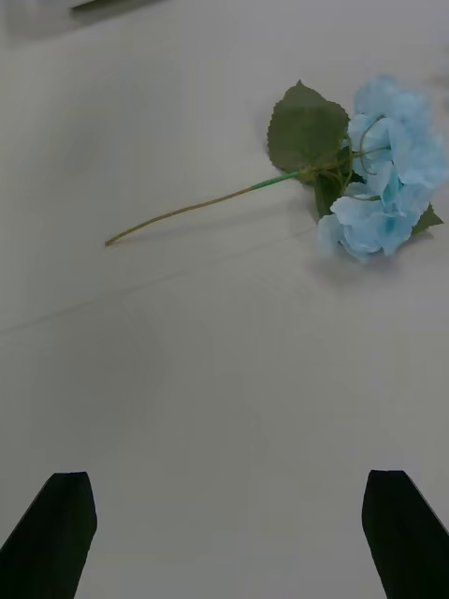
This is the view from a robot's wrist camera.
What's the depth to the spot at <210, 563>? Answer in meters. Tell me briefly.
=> Depth: 0.250 meters.
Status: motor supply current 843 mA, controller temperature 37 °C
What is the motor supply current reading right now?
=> 843 mA
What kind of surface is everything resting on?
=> A plain, light grey surface
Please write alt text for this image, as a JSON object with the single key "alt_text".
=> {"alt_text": "A pale blue flower on a long stem with green leaves, lying on a plain light grey surface in front of two dark gripper tips"}
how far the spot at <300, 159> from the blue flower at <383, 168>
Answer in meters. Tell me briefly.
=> Roughly 0.112 meters in a straight line.
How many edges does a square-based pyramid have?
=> A square-based pyramid has eight edges.
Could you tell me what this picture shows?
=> A light blue artificial-looking flower with green leaves and a long thin stem lies on a pale surface, with two dark gripper fingers at the bottom edge.
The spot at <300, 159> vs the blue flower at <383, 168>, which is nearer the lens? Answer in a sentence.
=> The blue flower at <383, 168> is closer.
